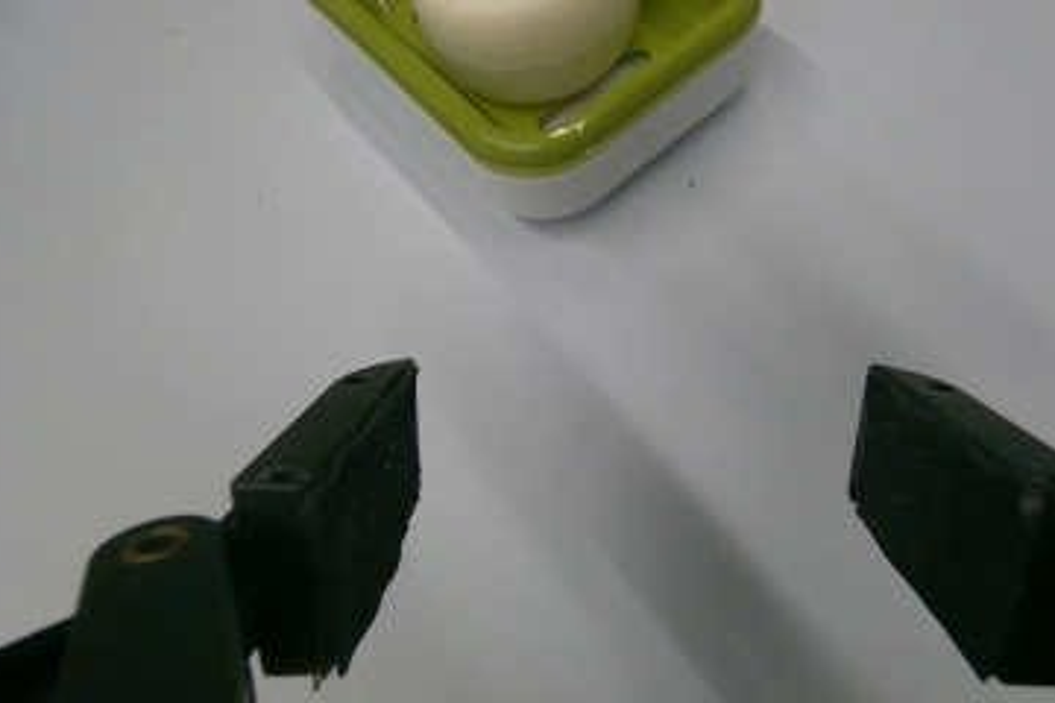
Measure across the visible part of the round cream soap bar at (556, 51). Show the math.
Actual span ≈ 5.3 cm
Opposite edges: (435, 51), (622, 51)
Span in the image = 622 − 435 = 187 px
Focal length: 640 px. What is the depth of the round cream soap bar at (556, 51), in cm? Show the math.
Distance = focal length × actual span ÷ span in the image = 640 × 5.3 ÷ 187 = 18.1 cm
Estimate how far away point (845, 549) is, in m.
0.142
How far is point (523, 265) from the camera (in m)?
0.181
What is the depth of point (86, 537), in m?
0.172
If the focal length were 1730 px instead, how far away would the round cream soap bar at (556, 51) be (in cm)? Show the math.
Distance = focal length × actual span ÷ span in the image = 1730 × 5.3 ÷ 187 = 49.0 cm
